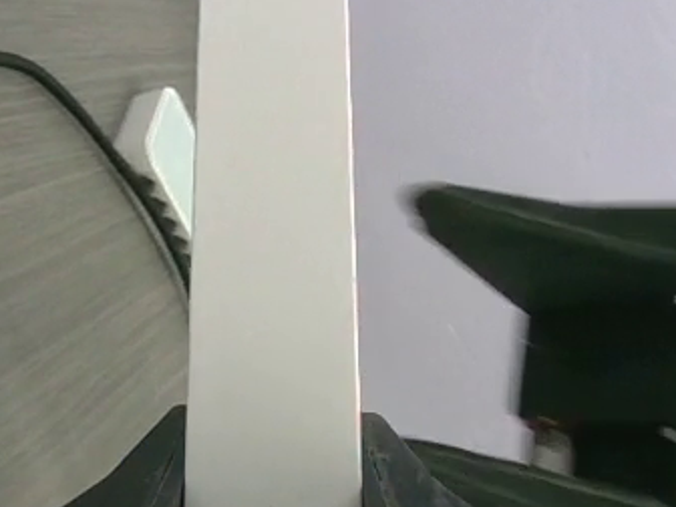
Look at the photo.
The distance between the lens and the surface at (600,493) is 20 centimetres.
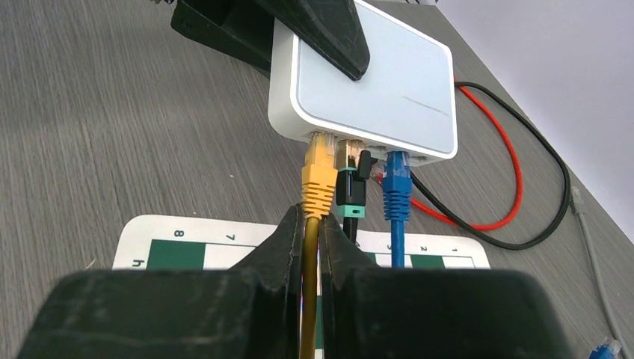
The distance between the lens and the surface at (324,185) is 13 centimetres.
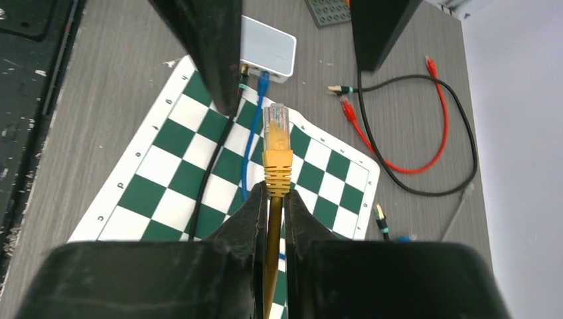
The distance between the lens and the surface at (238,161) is 36 centimetres.
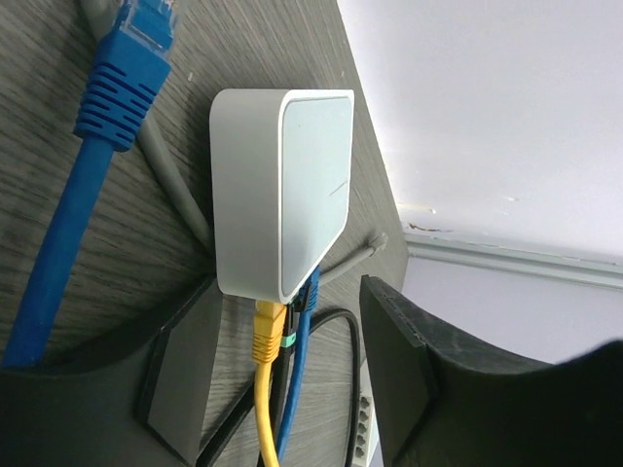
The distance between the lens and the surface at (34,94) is 8 centimetres.
